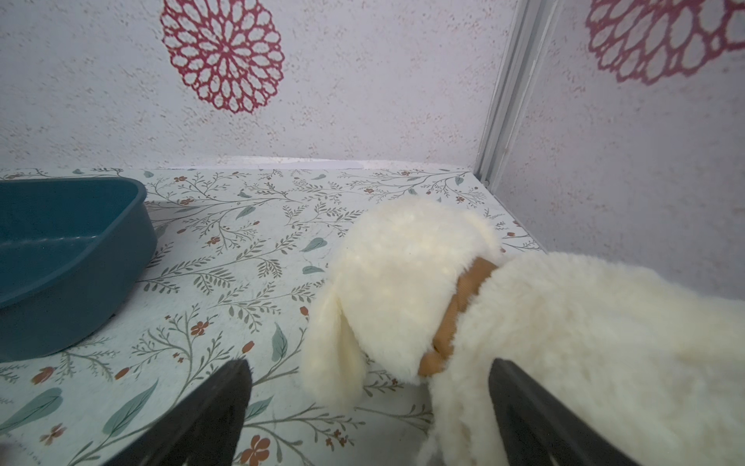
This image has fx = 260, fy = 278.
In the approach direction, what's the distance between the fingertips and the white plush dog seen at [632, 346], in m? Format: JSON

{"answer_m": 0.008}

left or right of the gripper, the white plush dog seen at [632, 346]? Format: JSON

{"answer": "right"}

